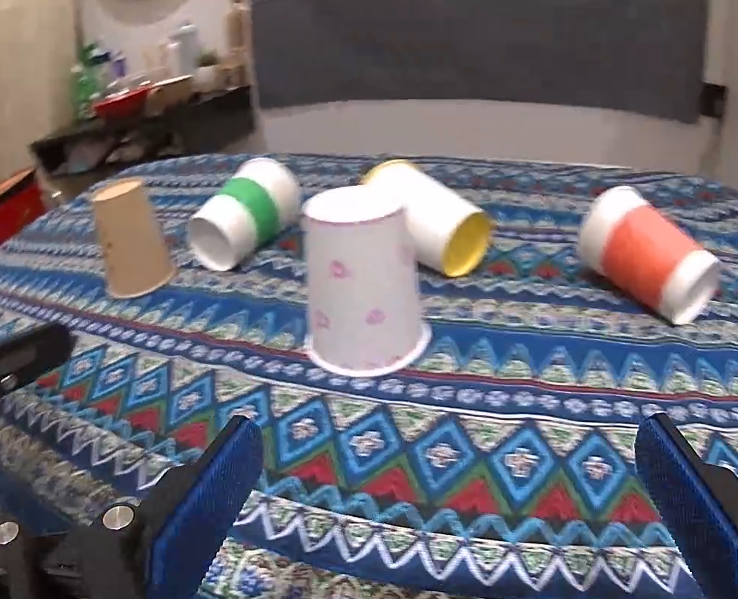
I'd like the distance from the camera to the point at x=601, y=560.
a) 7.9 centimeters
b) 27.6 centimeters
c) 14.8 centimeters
c)
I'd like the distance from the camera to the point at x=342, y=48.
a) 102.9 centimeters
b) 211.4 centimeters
a)
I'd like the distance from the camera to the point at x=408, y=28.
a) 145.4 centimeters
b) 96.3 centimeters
b)
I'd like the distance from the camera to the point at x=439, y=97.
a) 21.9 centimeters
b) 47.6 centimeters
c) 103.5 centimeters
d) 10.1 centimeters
c)
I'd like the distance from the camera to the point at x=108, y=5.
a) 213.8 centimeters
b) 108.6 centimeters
b)
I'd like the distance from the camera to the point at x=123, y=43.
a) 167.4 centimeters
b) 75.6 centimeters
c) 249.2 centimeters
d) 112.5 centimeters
d)
